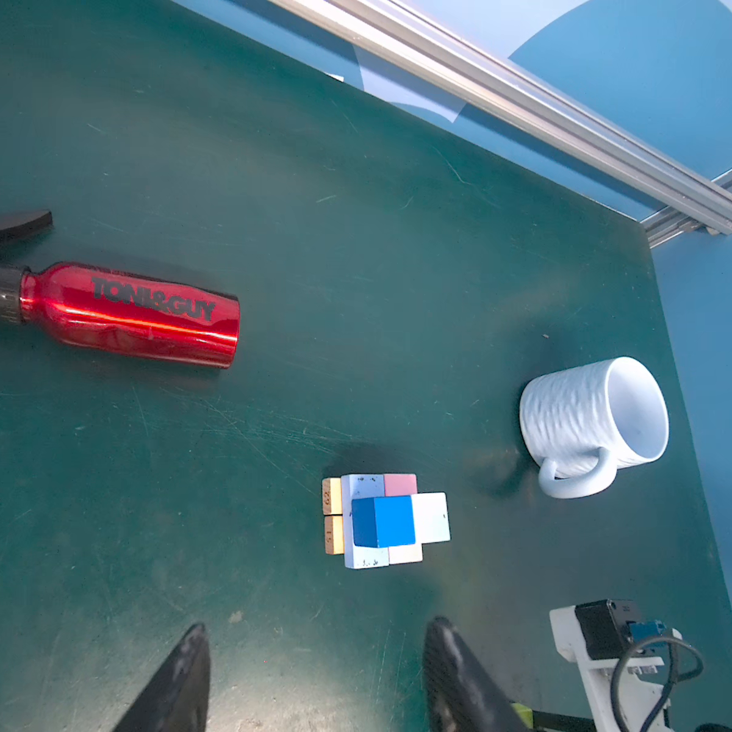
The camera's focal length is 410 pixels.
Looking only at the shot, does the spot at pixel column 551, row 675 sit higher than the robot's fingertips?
No.

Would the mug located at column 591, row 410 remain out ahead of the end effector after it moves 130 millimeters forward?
Yes.

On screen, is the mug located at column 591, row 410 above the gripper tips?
Yes.

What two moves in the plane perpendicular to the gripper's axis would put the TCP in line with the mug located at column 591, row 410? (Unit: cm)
It's 23.9 centimeters to the right and 7.5 centimeters down.

